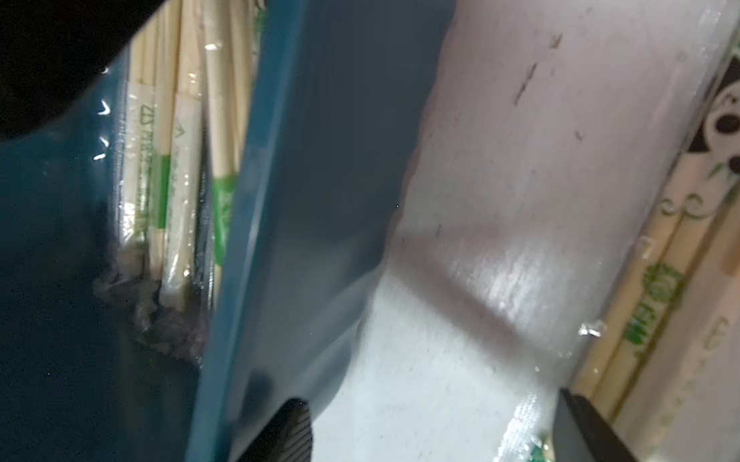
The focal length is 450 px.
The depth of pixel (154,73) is seventeen centimetres.
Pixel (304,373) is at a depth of eleven centimetres.
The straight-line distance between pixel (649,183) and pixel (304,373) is nine centimetres.
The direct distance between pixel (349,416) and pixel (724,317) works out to twelve centimetres.
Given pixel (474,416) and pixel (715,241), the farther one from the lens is pixel (474,416).
